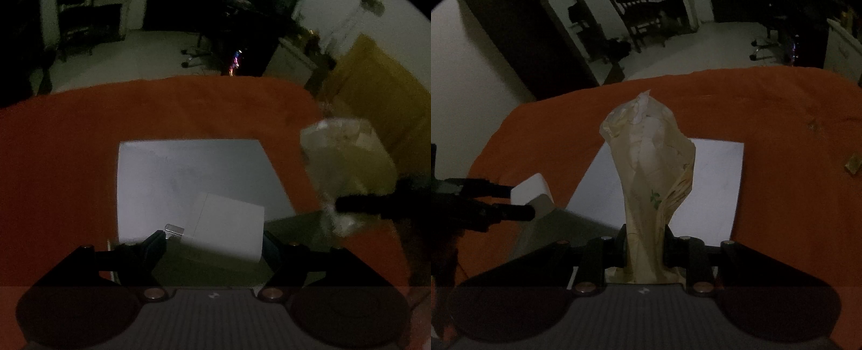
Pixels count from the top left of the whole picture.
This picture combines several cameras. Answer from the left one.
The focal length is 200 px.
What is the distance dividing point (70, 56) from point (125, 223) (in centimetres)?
249.7

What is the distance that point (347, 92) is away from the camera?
2.428ft

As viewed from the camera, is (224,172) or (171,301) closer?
(171,301)

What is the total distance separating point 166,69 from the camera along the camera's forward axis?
5.121ft

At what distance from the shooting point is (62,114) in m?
0.461

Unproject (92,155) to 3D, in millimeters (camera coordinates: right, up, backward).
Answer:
(-291, 90, -423)

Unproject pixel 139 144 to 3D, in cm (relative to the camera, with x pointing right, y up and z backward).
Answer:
(-16.8, 10.8, -43.3)

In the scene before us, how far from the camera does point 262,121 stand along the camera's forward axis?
63.1 cm

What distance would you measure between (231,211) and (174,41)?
2.683 meters

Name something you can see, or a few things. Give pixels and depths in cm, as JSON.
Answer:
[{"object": "orange cloth", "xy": [80, 148], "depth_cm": 42.2}, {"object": "white sheet", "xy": [188, 167], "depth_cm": 43.3}]

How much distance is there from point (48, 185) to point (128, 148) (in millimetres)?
214

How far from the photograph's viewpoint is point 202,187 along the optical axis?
1.360 feet

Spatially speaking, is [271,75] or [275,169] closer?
[275,169]

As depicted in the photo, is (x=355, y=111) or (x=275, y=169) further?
(x=355, y=111)

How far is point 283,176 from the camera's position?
0.525 metres

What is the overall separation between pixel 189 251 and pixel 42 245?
368 mm

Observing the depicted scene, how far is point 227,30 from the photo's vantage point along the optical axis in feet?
4.245

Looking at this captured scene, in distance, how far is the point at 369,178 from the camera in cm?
19.0
